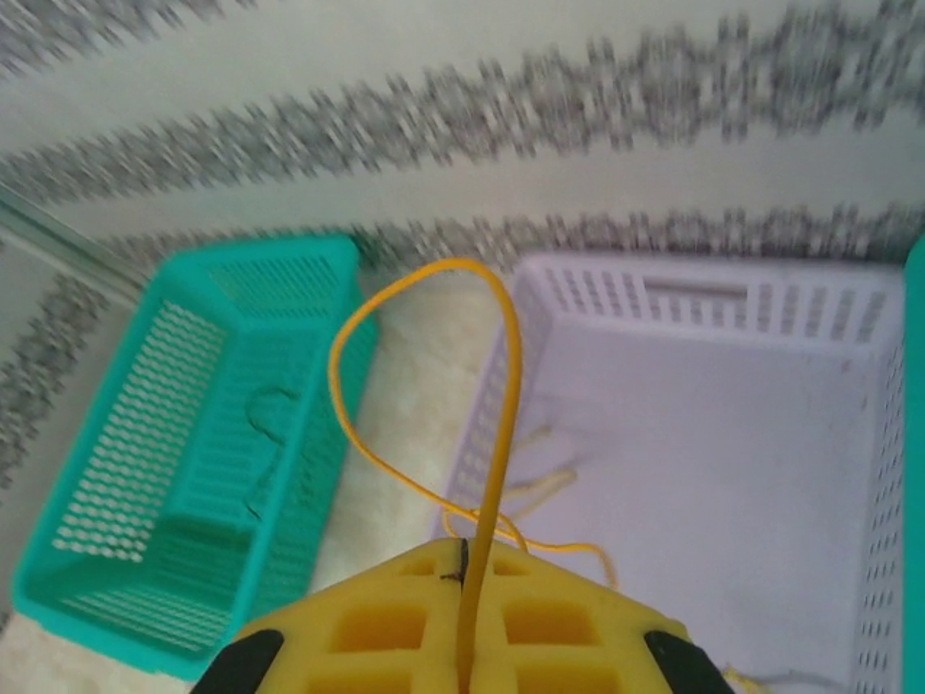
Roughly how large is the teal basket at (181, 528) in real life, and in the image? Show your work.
Physical size ≈ 35.5 cm
Edges: (125, 661), (315, 238)
Apparent size = sqrt((315 - 125)^2 + (661 - 238)^2) = 464 px
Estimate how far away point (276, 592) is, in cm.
42.6
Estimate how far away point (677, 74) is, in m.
0.279
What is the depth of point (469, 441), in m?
0.394
